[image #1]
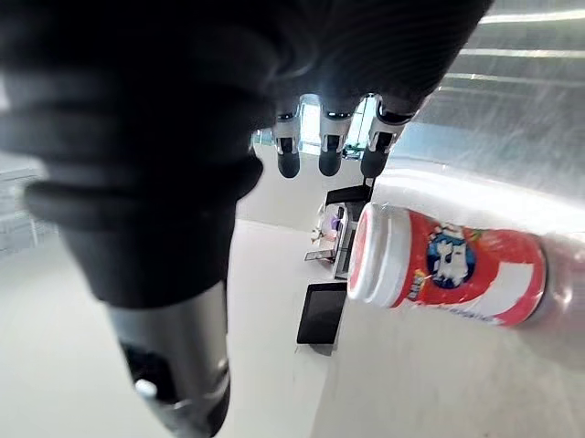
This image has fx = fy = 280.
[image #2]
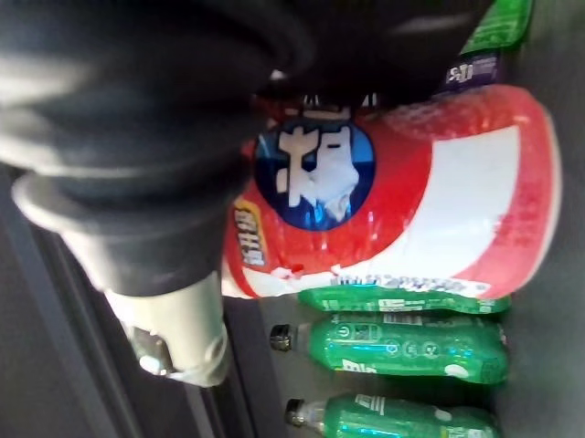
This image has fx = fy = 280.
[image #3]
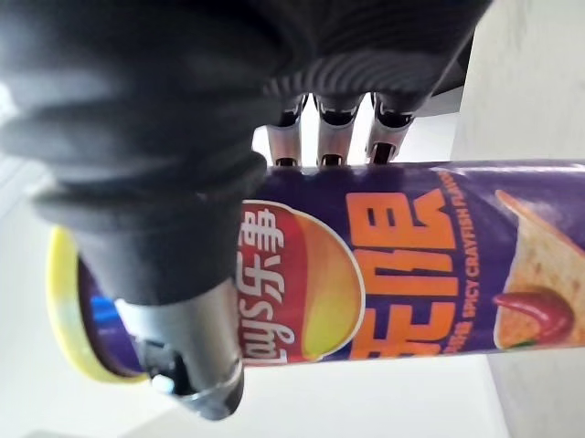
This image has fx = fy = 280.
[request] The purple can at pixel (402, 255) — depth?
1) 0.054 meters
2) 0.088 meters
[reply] 2
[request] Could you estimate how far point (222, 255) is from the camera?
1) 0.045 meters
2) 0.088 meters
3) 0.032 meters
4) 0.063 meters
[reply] 4
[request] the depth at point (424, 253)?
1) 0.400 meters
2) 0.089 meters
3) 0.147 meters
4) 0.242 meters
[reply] 2
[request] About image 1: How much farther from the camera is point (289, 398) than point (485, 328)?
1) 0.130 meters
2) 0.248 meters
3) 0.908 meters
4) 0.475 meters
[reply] 3
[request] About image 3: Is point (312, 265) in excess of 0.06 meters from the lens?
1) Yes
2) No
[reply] 1
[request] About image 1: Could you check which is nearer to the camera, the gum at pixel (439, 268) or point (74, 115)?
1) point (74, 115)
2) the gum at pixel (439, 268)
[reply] 1
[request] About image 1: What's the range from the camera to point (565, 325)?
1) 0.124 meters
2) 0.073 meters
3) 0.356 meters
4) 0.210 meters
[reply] 1
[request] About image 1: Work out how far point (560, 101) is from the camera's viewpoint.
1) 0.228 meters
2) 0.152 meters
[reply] 2
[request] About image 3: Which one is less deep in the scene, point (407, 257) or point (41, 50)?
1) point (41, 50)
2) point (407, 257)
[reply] 1
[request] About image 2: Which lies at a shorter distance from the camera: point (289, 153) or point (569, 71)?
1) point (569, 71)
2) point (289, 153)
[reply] 2
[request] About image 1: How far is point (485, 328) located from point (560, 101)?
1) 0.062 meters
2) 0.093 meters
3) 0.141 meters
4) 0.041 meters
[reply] 3
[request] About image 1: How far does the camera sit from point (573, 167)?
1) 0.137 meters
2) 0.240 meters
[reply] 1
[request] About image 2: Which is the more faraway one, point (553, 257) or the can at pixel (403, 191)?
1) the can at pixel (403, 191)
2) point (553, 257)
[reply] 2
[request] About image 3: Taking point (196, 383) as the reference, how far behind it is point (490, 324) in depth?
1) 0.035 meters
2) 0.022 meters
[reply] 2
